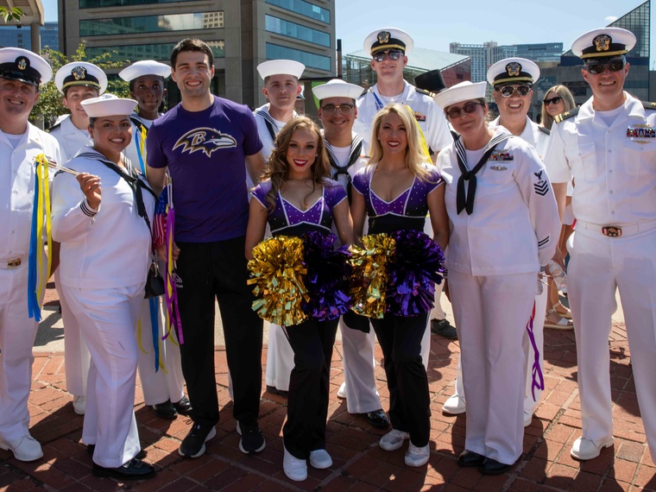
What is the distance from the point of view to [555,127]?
13.6 ft

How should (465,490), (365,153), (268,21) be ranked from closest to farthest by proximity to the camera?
1. (465,490)
2. (365,153)
3. (268,21)

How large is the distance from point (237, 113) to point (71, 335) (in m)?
1.98

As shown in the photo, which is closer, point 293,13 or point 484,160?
point 484,160

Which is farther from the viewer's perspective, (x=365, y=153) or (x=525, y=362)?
(x=365, y=153)

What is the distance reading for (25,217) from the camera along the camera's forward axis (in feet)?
12.3

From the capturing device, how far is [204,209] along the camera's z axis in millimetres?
3830

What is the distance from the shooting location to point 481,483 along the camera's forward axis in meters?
3.55

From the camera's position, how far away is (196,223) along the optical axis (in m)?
3.83

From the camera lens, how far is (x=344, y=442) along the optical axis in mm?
4097

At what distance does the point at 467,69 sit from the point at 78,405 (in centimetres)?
4333

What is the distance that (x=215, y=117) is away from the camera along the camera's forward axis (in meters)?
3.88

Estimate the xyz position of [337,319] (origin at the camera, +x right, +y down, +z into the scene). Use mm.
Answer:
(59, 439, 3752)

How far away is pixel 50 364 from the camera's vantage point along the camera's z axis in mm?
5537

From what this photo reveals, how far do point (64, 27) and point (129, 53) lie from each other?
24.6ft

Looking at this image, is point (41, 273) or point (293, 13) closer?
point (41, 273)

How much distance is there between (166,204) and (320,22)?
78.9 m

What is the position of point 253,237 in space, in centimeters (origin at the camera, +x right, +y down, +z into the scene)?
(-45, -5, 381)

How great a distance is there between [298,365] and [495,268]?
127 centimetres

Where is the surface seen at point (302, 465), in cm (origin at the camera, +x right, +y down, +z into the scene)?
(-15, 127, 364)

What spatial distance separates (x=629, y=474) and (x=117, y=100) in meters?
3.66

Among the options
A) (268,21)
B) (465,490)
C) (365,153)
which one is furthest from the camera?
(268,21)

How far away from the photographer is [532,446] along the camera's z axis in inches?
157
